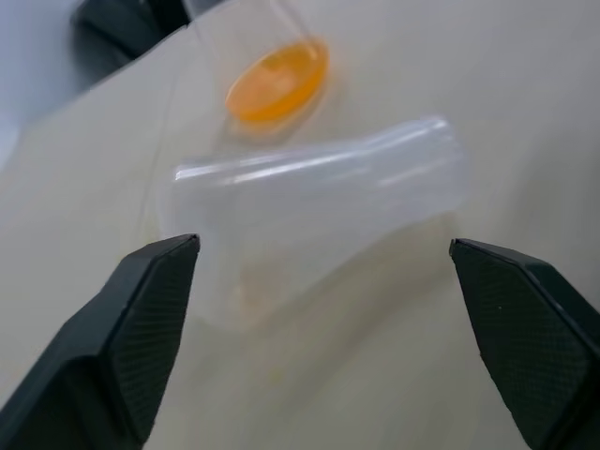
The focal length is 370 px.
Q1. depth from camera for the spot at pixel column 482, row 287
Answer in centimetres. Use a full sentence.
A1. Seen from the camera, the spot at pixel column 482, row 287 lies at a depth of 8.6 centimetres.

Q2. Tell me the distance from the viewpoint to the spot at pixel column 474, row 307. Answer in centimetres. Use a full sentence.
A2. The range from the camera to the spot at pixel column 474, row 307 is 9.0 centimetres.

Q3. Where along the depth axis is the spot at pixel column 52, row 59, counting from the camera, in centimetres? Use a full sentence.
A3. Along the camera's viewing axis, the spot at pixel column 52, row 59 is 86.9 centimetres out.

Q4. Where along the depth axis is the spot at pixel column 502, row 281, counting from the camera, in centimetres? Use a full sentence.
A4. The range from the camera to the spot at pixel column 502, row 281 is 7.7 centimetres.

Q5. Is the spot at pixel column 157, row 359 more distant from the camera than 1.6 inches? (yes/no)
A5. yes

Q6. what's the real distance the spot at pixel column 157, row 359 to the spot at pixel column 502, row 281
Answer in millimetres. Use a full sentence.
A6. The distance of the spot at pixel column 157, row 359 from the spot at pixel column 502, row 281 is about 72 millimetres.

